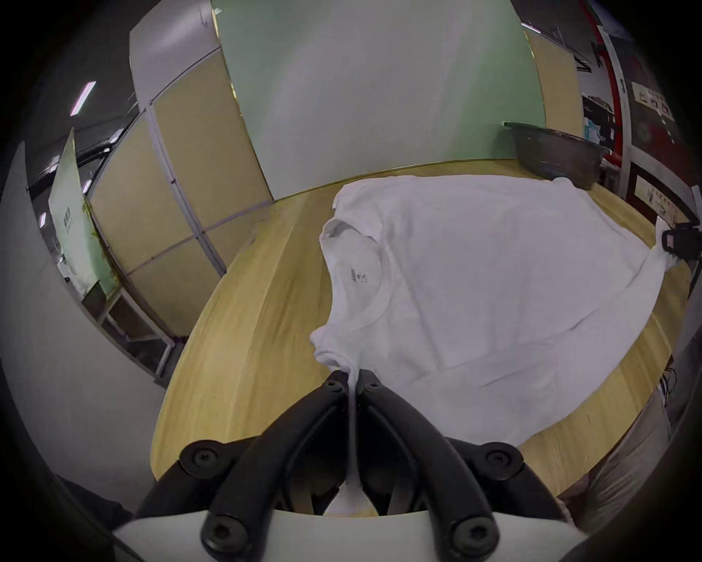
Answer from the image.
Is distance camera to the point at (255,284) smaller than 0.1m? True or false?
false
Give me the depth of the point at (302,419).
about 0.064m
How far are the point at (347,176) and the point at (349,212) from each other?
about 0.366m
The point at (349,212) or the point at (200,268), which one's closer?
the point at (349,212)
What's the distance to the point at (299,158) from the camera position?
about 0.588m
